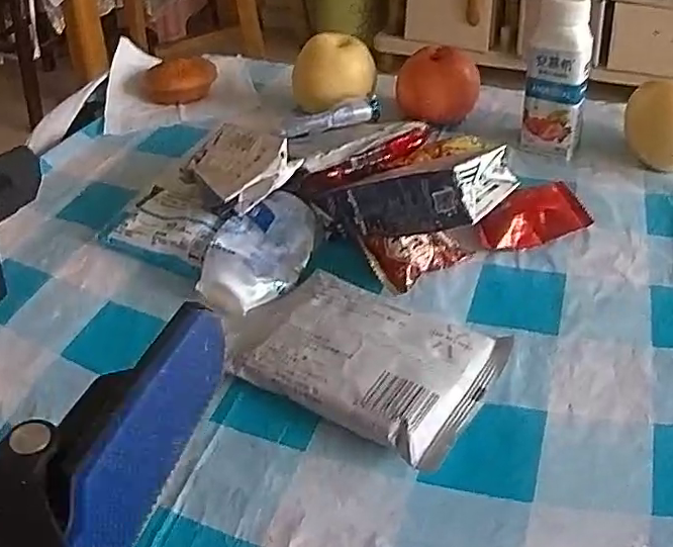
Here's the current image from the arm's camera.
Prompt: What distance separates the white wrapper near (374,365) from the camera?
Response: 0.313 m, roughly.

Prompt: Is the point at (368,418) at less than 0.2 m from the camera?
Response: No

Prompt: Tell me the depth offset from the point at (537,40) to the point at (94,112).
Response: Around 0.171 m deeper.

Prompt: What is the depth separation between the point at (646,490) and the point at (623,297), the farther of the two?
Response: It's 0.099 m deeper.

